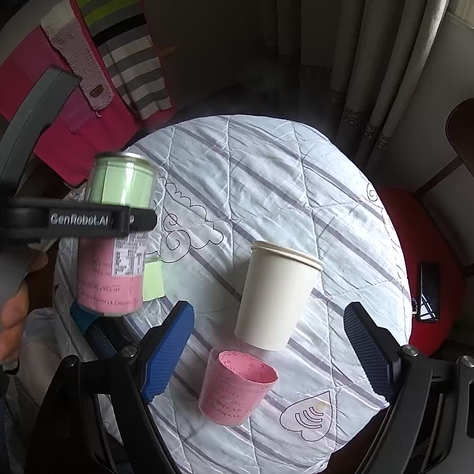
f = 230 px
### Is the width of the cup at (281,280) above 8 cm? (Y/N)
N

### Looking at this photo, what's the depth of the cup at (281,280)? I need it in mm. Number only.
192

